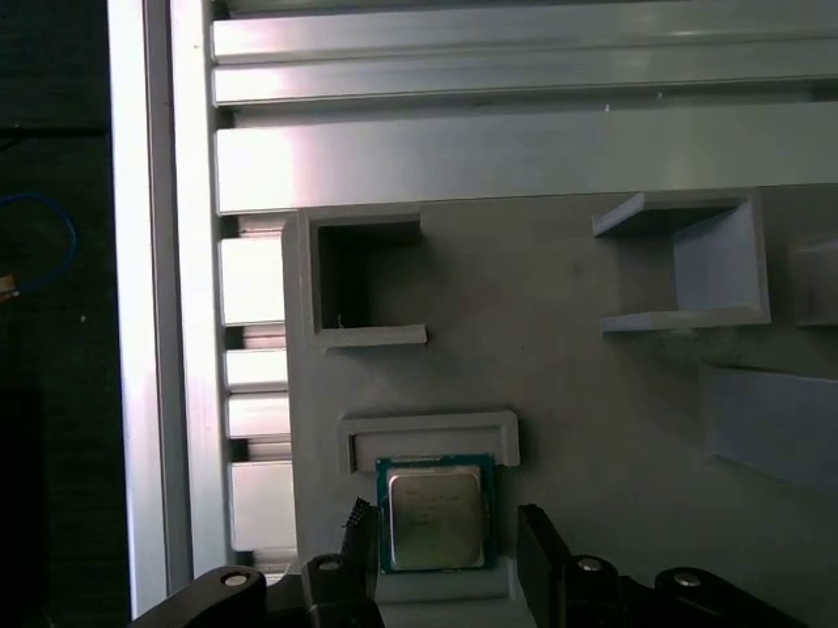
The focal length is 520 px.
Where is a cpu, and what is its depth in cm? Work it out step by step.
Pixel: (435, 516)
Opposite edges: (434, 456), (440, 570)
Size in pixels = sqrt((440 - 434)^2 + (570 - 456)^2) = 114 px
True size: about 3.5 cm
Depth = focal length * true size / size in pixels = 520 * 3.5 / 114 = 16.0 cm
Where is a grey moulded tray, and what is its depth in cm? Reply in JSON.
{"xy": [578, 381], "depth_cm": 17.8}
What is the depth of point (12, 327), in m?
1.035
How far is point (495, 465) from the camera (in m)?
0.168
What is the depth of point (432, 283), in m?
0.179
